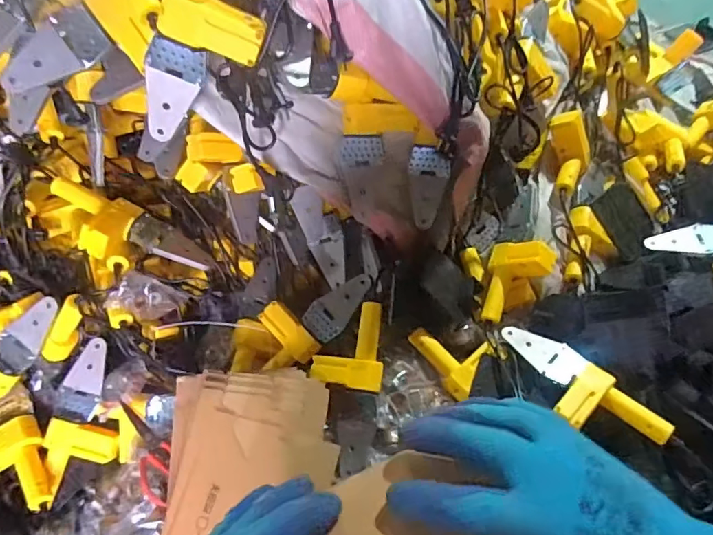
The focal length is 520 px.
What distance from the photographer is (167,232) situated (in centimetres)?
87.6

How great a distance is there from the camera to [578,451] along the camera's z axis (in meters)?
0.256

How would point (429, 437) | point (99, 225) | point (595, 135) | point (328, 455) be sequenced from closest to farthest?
1. point (429, 437)
2. point (328, 455)
3. point (99, 225)
4. point (595, 135)

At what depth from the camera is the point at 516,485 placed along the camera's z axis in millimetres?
241

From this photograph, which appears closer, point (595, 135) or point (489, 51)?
point (489, 51)

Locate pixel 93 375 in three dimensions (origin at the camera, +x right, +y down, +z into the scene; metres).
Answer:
(-0.452, 0.185, 0.890)

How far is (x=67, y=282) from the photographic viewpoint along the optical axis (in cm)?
91.4

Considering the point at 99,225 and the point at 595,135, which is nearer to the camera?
the point at 99,225

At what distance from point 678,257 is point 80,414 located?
1044mm

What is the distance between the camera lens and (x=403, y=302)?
0.920 meters

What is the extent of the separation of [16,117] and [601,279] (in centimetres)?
95.7

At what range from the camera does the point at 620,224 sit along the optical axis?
96.4cm

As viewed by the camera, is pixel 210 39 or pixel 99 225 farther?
pixel 99 225

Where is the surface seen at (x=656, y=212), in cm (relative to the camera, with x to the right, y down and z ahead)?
(59.1, -10.8, 102.0)

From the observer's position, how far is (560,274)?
0.918 metres

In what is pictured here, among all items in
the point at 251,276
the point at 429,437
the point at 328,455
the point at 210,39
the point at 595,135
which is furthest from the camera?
the point at 595,135

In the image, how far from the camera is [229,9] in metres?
0.574

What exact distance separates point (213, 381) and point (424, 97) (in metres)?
0.530

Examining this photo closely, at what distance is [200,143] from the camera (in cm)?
81.1

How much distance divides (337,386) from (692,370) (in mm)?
580

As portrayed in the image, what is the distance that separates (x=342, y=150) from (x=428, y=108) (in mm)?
148

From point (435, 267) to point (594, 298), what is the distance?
28.0 centimetres

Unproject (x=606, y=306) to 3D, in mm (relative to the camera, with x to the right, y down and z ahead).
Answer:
(430, 67, 892)
